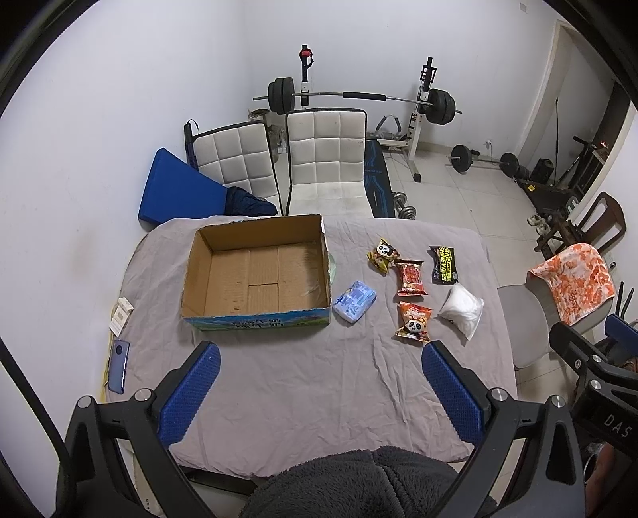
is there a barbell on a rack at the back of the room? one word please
yes
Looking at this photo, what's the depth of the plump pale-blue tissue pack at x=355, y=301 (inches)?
Approx. 22.2 in.
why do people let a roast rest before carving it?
resting helps the meat hold on to its juices when it's cut.
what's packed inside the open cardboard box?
nothing, the box is empty
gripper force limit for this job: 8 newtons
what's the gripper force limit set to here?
the gripper force limit is 8 newtons.
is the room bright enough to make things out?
yes, the room is evenly and brightly lit.
